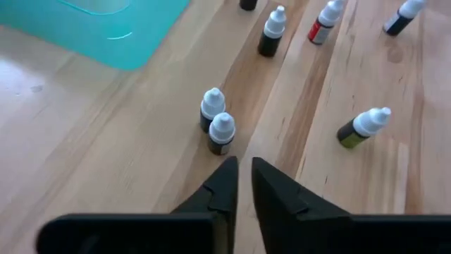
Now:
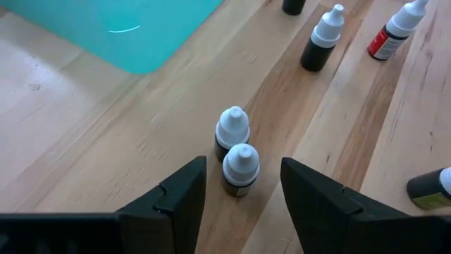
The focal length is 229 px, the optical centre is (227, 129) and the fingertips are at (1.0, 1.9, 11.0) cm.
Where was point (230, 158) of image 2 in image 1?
[214, 123]
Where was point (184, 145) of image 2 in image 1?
[175, 123]
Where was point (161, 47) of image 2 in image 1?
[146, 46]
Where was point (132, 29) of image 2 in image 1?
[126, 35]
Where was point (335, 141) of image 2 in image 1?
[288, 108]
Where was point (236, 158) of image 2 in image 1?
[219, 122]
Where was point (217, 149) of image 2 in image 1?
[202, 122]
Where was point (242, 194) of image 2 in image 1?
[224, 152]
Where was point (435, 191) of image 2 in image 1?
[351, 133]
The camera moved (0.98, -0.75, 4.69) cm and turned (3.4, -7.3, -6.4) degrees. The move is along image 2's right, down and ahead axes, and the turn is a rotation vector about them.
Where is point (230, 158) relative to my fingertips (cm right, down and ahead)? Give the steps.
Match in image 1: (214, 123)
Lens distortion: small
With the camera's turn undone = (214, 123) rotated by (-3.4, 7.3, 6.4) degrees = (243, 137)
Parallax in y = 137 - 158 = -21 px
Pixels from centre = 137 - 129 = 8 px
Depth = (focal length * move down - pixels from centre * move ahead) / parallax = (229 * (-0.75) - 8 * 4.69) / (-21) = (-171.75 - 37.52) / (-21) = -209.27 / (-21) = 10.0 cm
Right of the camera = (x - centre x) * depth / focal length = (230 - 227) * 10.0 / 229 = 0.1 cm
Down from the camera = (y - centre y) * depth / focal length = (158 - 129) * 10.0 / 229 = 1.3 cm
Offset = (right, down, depth) - fingertips = (0.1, 1.3, 10.0) - (1.0, 1.9, 11.0) = (-0.9, -0.6, -1.0) cm
Between the fingers? yes
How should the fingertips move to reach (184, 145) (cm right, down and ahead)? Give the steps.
Match in image 1: (175, 123)
Lens distortion: small
With the camera's turn undone = (175, 123) rotated by (-3.4, 7.3, 6.4) degrees = (205, 133)
Parallax in x = 205 - 184 = 21 px
Pixels from centre = 205 - 227 = -22 px
Depth = (focal length * move right - pixels from centre * move ahead) / parallax = (229 * 0.98 - (-22) * 4.69) / 21 = (224.42 - (-103.18)) / 21 = 327.6 / 21 = 15.6 cm
Right of the camera = (x - centre x) * depth / focal length = (184 - 227) * 15.6 / 229 = -2.9 cm
Down from the camera = (y - centre y) * depth / focal length = (145 - 129) * 15.6 / 229 = 1.1 cm
Offset = (right, down, depth) - fingertips = (-2.9, 1.1, 15.6) - (1.0, 1.9, 11.0) = (-3.9, -0.8, 4.6) cm
Between the fingers? no
